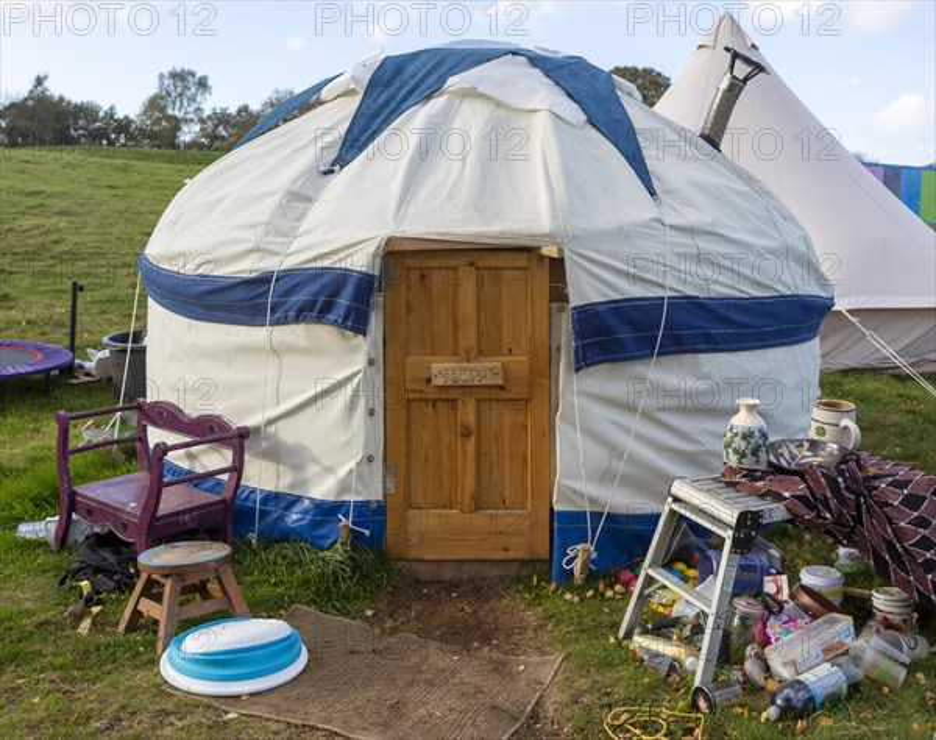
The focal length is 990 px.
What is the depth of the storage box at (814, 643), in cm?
416.8
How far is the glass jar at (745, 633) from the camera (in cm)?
444.5
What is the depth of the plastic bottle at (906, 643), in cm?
436.7
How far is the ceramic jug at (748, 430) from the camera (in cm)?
447.7
